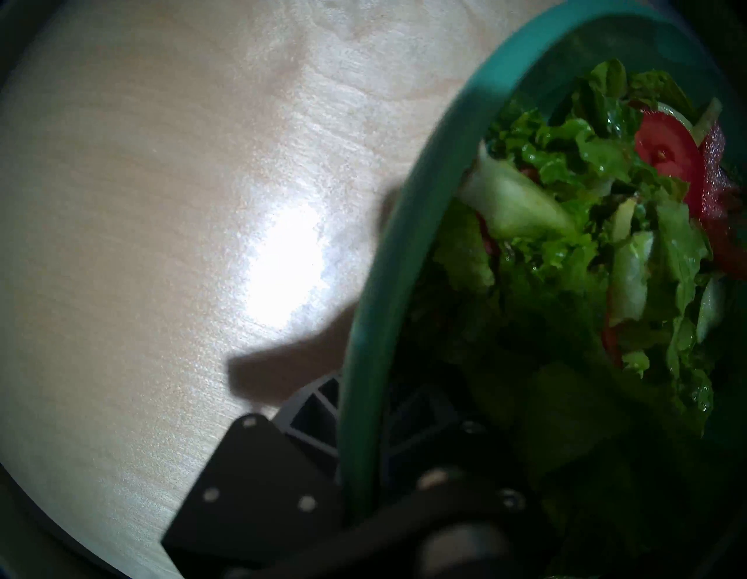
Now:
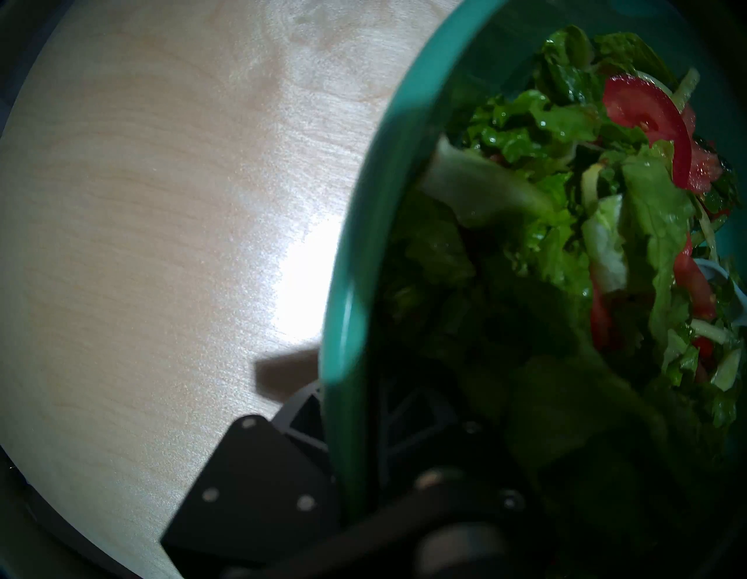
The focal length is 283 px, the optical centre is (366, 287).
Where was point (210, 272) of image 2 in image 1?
[212, 268]
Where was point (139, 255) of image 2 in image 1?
[132, 244]
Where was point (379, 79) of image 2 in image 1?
[409, 79]
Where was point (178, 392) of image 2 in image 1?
[170, 394]
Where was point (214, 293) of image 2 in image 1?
[215, 292]
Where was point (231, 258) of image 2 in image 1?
[237, 255]
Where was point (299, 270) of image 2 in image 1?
[311, 273]
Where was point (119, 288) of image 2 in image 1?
[108, 279]
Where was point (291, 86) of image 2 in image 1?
[315, 74]
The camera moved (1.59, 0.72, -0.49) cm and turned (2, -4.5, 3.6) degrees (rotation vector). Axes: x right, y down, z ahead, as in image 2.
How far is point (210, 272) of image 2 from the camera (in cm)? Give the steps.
Match in image 1: (212, 268)
Lens distortion: small
Corrected for the turn = (212, 268) rotated by (-2, 4.5, -3.6) degrees = (239, 287)
Disparity in x = 239 - 210 = 29 px
Pixels from centre = 239 - 366 = -127 px
Depth = (focal length * move right - pixels from centre * move ahead) / disparity = (283 * 1.59 - (-127) * (-0.49)) / 29 = (449.97 - 62.23) / 29 = 387.74 / 29 = 13.4 cm
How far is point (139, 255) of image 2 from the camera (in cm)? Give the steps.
Match in image 1: (132, 244)
Lens distortion: too large to triangulate
Depth by eye ~ 12.9 cm
